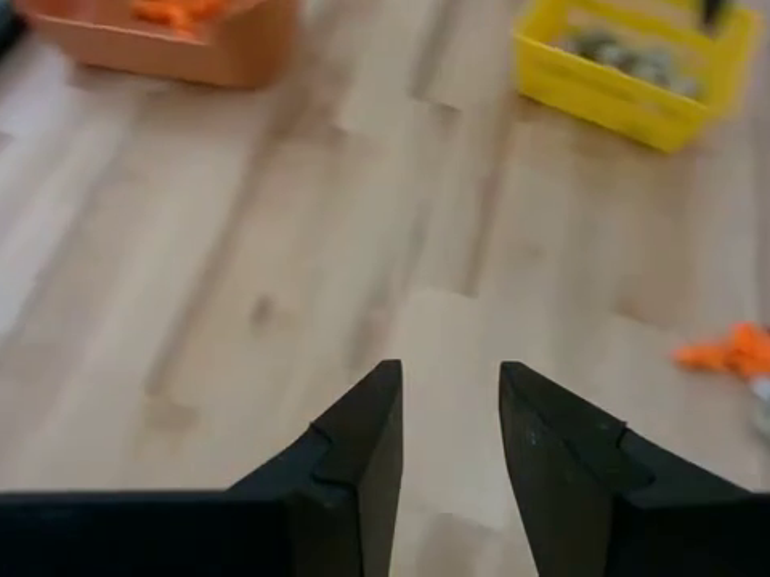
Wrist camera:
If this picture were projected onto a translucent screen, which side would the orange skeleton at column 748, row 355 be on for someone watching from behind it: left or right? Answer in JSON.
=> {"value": "left"}
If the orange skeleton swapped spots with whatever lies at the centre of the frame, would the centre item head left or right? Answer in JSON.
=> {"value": "right"}
